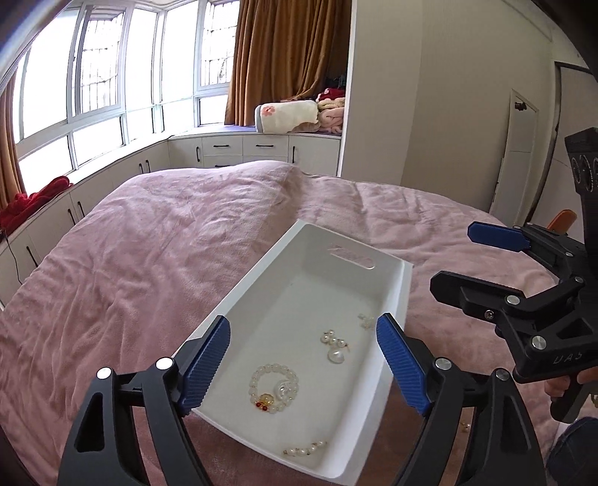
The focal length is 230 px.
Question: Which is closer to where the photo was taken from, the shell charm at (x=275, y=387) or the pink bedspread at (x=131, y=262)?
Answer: the shell charm

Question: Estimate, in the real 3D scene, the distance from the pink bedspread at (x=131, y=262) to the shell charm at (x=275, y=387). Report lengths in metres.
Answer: 0.408 m

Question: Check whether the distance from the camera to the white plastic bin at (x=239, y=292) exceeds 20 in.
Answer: no

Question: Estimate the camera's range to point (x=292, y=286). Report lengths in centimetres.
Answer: 37.4 cm

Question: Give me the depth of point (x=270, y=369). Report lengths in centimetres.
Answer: 26.5 cm

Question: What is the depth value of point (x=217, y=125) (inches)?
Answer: 73.4 in

